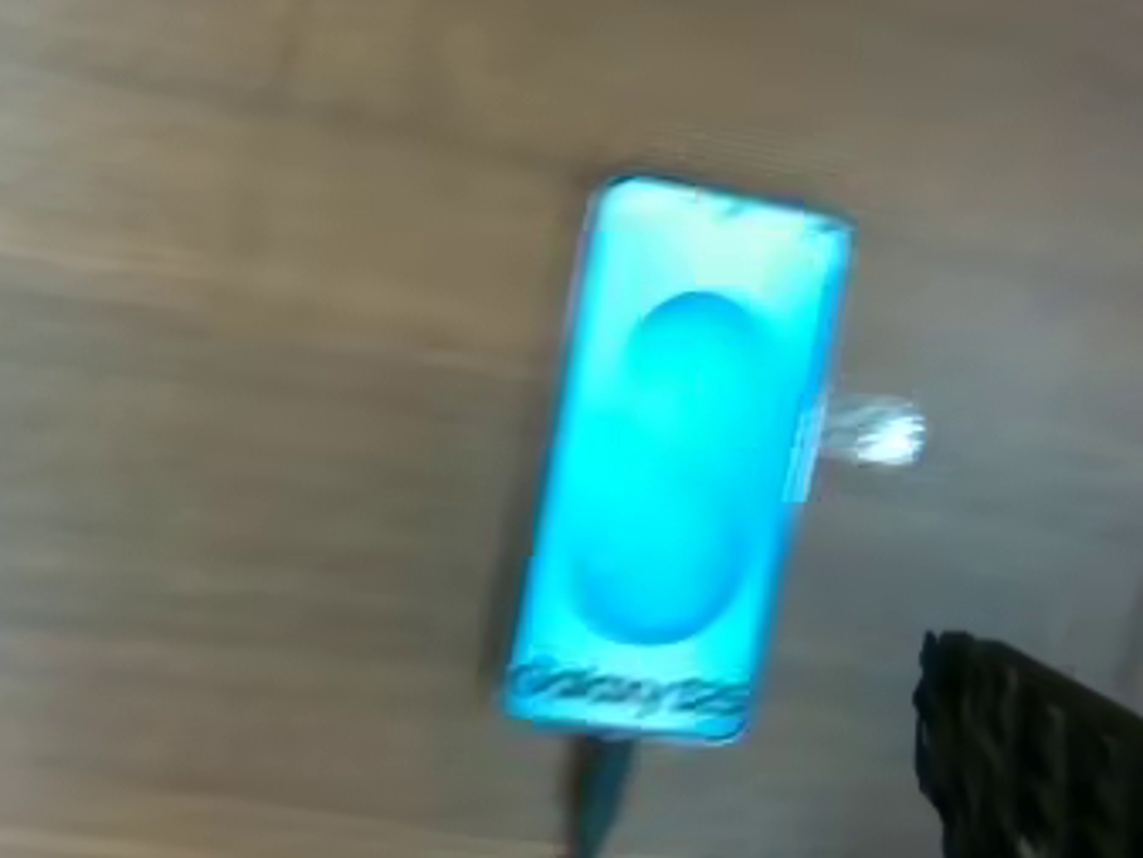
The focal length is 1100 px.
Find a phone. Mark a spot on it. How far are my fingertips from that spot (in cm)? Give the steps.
Where the fingertips would meet: pixel (414, 691), depth ≈ 9.5 cm
Phone: pixel (713, 266), depth ≈ 28.4 cm
Forward = object depth - fingertip depth = 28.4 - 9.5 = 18.9 cm
Right of the fingertips ≈ 7.5 cm
Down from the fingertips ≈ -4.3 cm
Distance = √(forward² + right² + down²) = √(18.9² + 7.5² + (-4.3)²) = 20.8 cm
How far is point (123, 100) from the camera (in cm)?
26.2
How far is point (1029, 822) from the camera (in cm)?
8.3
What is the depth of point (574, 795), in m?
0.30
